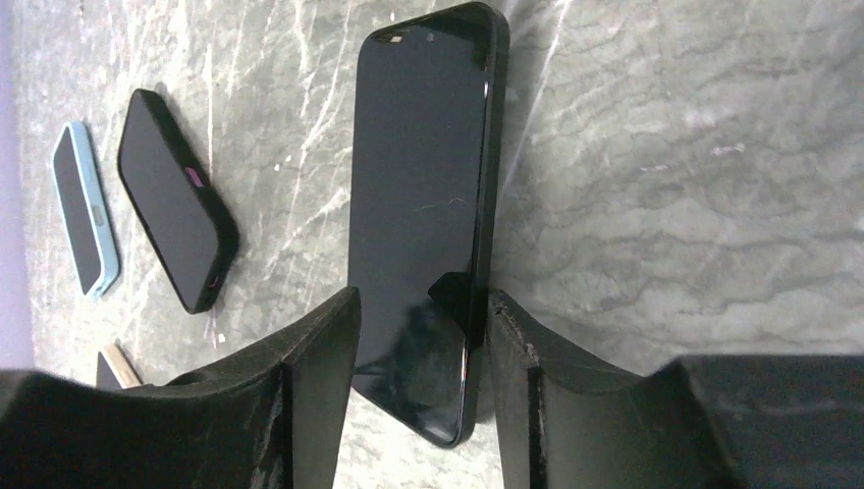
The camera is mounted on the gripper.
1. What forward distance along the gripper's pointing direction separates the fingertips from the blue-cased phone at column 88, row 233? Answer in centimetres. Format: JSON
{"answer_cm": 16.6}
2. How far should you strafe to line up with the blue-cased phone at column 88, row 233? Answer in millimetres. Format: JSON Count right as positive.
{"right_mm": -299}
